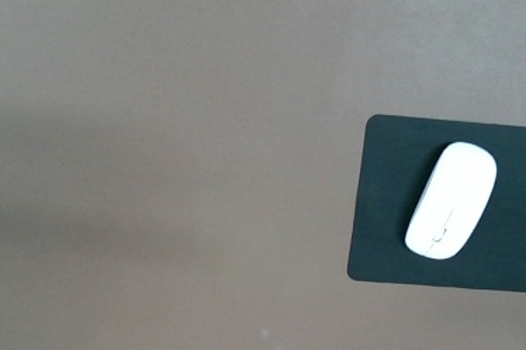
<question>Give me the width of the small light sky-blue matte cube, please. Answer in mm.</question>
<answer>Can't see any small light sky-blue matte cube.</answer>
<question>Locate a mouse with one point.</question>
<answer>(450, 198)</answer>
